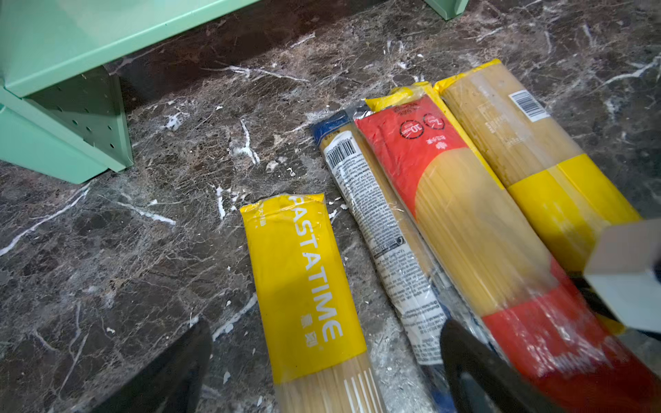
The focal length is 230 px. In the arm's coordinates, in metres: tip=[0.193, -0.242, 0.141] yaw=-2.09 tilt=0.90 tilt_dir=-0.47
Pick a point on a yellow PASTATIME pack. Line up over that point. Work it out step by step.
Yellow PASTATIME pack: at (313, 333)
Where the gripper would land: (329, 323)
Error right in the picture ≈ -0.013 m
Error up in the picture ≈ -0.006 m
Picture right, in the arm's axes = (cos(yaw), sin(yaw)) = (cos(-2.09), sin(-2.09)) = (-0.496, -0.868)
Picture up, in the arm's axes = (-sin(yaw), cos(yaw)) = (0.868, -0.496)
Move = error right · picture right + error up · picture up = -0.013 · (-0.496, -0.868) + (-0.006) · (0.868, -0.496) = (0.001, 0.014) m
New position = tip + move = (0.193, -0.242) + (0.001, 0.014) = (0.194, -0.228) m
Distance to move = √(0.001² + 0.014²) = 0.014 m
Lined up before moving (within 0.02 m)? 0.014 < 0.02, so yes
